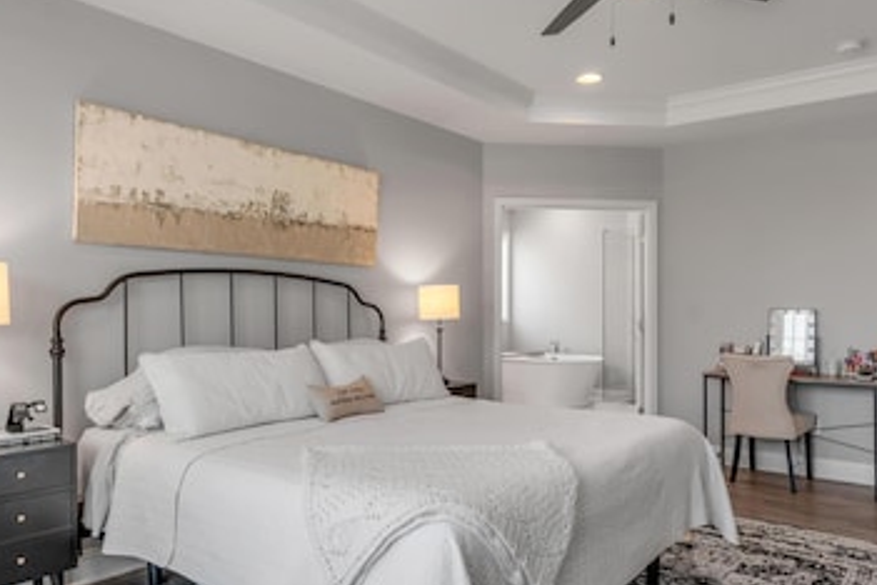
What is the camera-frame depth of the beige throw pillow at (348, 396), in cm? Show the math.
Edges: (315, 406), (378, 394)
Physical size across the view ≈ 30.3 cm
Size in pixels = √((378 - 315)² + (406 - 394)²) = 64 px
Focal length ≈ 690 px
Distance from the camera = focal length × physical size / size in pixels = 690 × 30.3 / 64 = 326.7 cm
